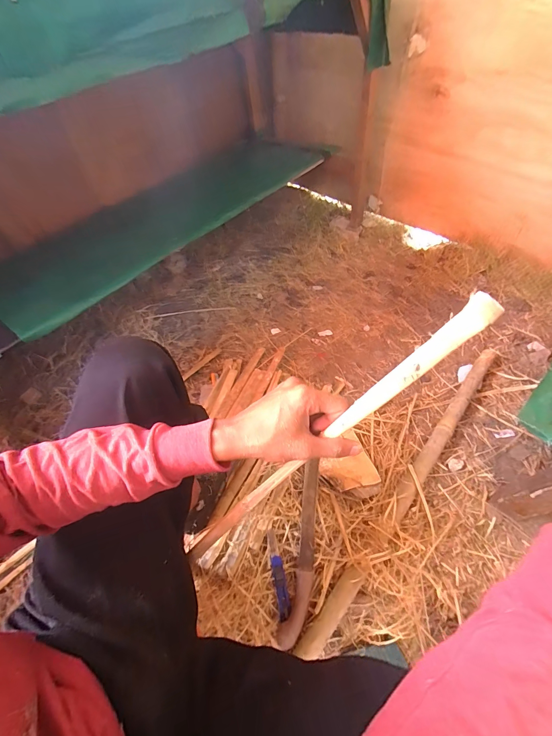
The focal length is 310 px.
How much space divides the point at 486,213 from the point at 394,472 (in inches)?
43.18

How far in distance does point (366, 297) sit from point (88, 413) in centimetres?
103.8

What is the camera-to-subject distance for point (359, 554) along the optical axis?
630mm

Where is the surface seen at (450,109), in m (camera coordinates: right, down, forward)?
(0.632, -0.938, 1.127)

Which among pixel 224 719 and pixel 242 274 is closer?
pixel 224 719

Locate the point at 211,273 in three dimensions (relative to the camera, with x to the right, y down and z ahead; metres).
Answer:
(-0.269, -0.392, 1.286)

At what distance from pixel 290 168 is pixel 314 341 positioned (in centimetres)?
75.3

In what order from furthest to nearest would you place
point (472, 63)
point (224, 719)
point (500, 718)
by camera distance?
point (472, 63), point (224, 719), point (500, 718)

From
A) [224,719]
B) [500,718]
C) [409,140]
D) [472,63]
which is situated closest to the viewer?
[500,718]

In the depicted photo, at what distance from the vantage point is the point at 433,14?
0.990 meters

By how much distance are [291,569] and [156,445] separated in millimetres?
531

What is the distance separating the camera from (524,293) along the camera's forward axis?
1.112 meters

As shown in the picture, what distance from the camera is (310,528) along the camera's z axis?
0.693m

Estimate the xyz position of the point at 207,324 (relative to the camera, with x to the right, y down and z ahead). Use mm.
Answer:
(-251, -157, 1131)

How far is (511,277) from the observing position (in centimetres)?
115.3

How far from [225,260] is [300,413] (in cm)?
120.8

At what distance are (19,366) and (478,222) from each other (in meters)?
1.738

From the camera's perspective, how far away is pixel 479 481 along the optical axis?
29.40 inches

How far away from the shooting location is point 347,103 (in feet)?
4.261

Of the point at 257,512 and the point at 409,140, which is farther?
the point at 409,140

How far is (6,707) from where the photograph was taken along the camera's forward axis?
217 mm

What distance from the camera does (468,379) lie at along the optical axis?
0.875 m
